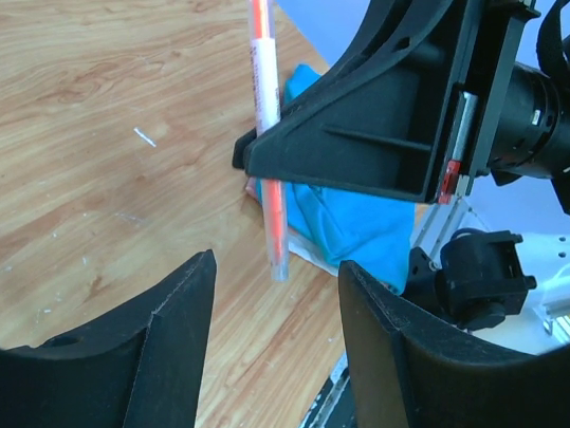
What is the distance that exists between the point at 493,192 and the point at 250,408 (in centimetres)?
57.3

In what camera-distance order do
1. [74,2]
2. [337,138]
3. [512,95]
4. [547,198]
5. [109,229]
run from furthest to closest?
[547,198] → [74,2] → [109,229] → [512,95] → [337,138]

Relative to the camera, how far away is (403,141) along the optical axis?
0.174 metres

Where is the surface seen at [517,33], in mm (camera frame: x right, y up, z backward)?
(95, 74, -169)

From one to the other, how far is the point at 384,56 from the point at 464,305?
12.61 inches

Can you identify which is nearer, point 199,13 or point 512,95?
point 512,95

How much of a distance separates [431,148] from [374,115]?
0.028 metres

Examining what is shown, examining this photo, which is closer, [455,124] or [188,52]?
[455,124]

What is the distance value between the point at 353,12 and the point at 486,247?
447 mm

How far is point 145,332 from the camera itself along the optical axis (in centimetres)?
7.9

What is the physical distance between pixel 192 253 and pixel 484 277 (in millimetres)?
277

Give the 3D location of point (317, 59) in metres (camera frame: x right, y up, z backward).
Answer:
(0.052, 0.246, -0.659)

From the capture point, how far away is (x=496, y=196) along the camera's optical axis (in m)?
0.714

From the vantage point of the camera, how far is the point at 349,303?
0.123m

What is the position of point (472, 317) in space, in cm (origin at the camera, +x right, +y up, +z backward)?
(18.3, -10.1, -40.5)

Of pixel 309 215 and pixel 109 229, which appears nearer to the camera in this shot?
pixel 109 229

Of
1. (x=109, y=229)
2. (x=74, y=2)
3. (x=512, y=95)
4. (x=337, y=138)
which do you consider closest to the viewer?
(x=337, y=138)

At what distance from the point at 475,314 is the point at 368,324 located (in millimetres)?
355

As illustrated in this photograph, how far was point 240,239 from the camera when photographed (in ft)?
1.356

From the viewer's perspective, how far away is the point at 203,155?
0.434 meters

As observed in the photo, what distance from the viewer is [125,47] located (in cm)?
43.7

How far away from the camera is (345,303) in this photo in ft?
0.429

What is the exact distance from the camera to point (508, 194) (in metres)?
0.703
